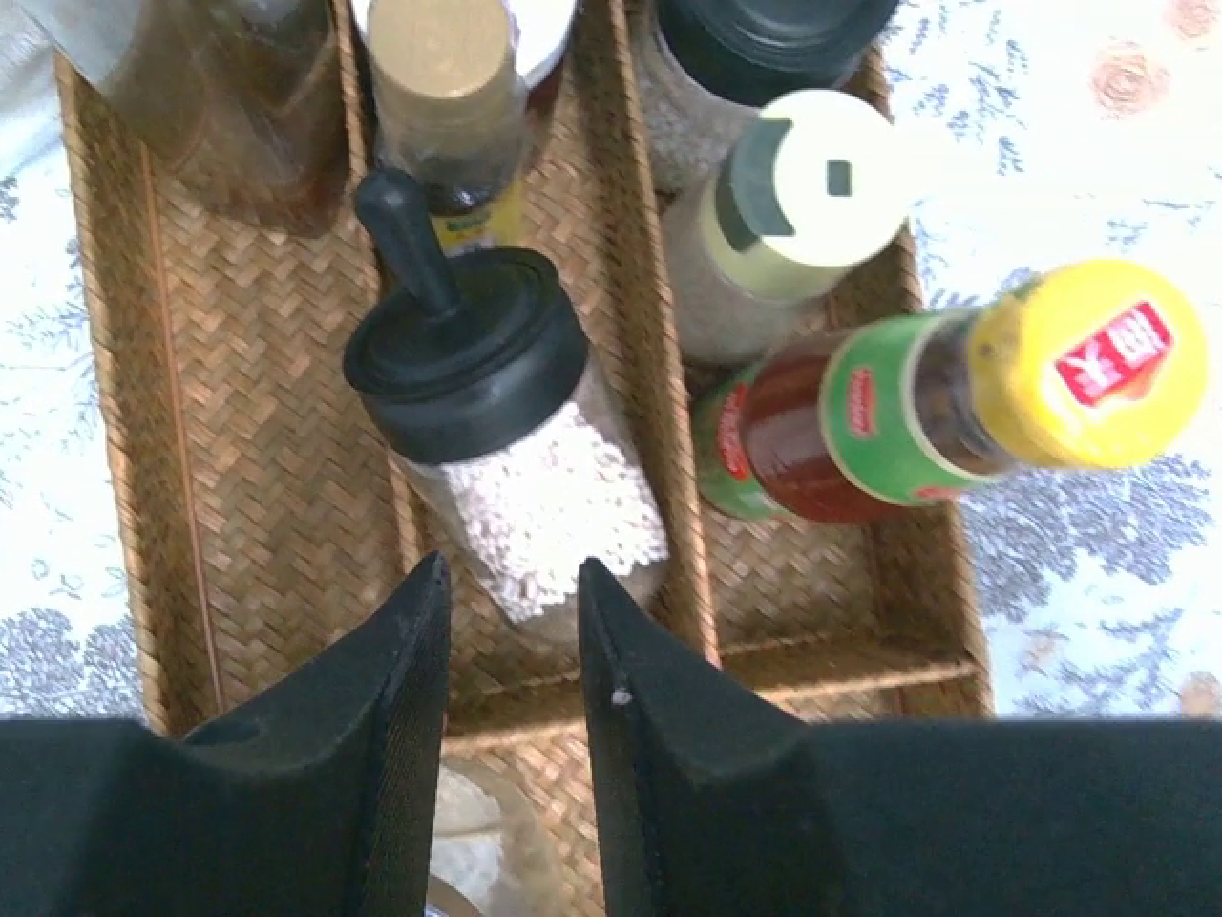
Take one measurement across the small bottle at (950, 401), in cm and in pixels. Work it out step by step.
True span ~ 3.4 cm
Edge pixels: (932, 313), (969, 487)
Span in the image = sqrt((969 - 932)**2 + (487 - 313)**2) = 178 px
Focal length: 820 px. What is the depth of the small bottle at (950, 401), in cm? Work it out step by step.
Depth = focal length * true span / span in the image = 820 * 3.4 / 178 = 15.7 cm
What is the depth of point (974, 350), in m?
0.132
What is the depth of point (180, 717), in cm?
25.2
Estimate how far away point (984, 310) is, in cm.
13.5
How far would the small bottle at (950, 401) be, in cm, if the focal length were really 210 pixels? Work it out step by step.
Depth = focal length * true span / span in the image = 210 * 3.4 / 178 = 4.0 cm
